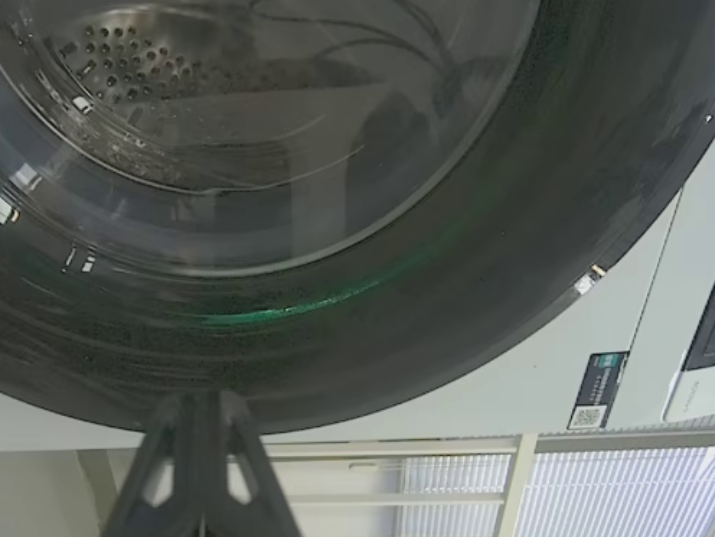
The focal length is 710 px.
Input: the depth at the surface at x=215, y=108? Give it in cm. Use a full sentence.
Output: The z-distance from the camera to the surface at x=215, y=108 is 40.3 cm.
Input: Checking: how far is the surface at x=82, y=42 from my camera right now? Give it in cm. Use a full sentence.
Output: The surface at x=82, y=42 has a depth from the camera of 37.6 cm.
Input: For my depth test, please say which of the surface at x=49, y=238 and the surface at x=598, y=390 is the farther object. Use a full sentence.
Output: As for the surface at x=49, y=238 and the surface at x=598, y=390, the farther away is the surface at x=598, y=390.
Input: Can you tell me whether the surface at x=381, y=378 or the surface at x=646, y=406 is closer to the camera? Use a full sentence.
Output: From the camera's viewpoint, the closer of the surface at x=381, y=378 and the surface at x=646, y=406 is the surface at x=381, y=378.
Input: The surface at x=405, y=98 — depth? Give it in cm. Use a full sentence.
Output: The distance from the camera to the surface at x=405, y=98 is 39.4 cm.
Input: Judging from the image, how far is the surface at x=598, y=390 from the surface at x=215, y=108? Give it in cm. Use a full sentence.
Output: Taking depth into account, the surface at x=598, y=390 and the surface at x=215, y=108 are 31.8 cm apart.
